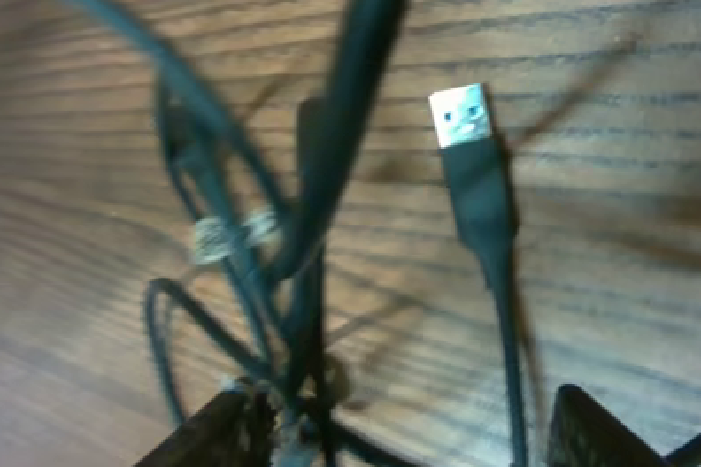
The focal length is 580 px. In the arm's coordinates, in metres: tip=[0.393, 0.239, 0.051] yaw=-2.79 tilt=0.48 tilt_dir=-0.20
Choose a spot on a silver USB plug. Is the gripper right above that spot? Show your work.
Silver USB plug: pixel (461, 114)
Where the gripper would land: (509, 301)
Gap right in the image ≈ -0.013 m
Gap up in the image ≈ 0.046 m
Image right, in the arm's axes = (cos(yaw), sin(yaw)) = (cos(-2.79), sin(-2.79)) = (-0.939, -0.344)
Image up, in the arm's axes = (-sin(yaw), cos(yaw)) = (0.344, -0.939)
Move = gap right × image right + gap up × image up = -0.013 × (-0.939, -0.344) + 0.046 × (0.344, -0.939) = (0.028, -0.039) m
New position = tip + move = (0.393, 0.239) + (0.028, -0.039) = (0.421, 0.200) m
Distance to move = √(0.028² + (-0.039)²) = 0.048 m
Lined up (within 0.02 m)? 0.048 ≥ 0.02, so no
